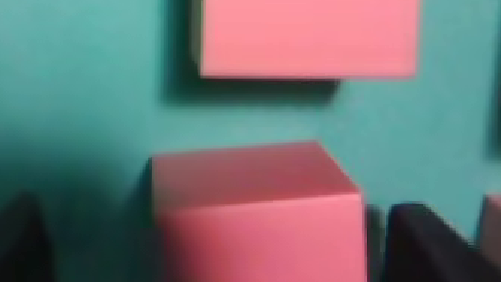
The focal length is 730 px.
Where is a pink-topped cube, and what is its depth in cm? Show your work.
Pixel: (258, 221)
Endpoints: (166, 279), (366, 265)
Apparent size = sqrt((366 - 166)^2 + (279 - 265)^2) = 200 px
Actual size ≈ 2.9 cm
Distance = focal length * actual size / apparent size = 730 * 2.9 / 200 = 10.6 cm
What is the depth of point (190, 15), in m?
0.129
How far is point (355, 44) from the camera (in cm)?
10.3
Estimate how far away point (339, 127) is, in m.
0.135
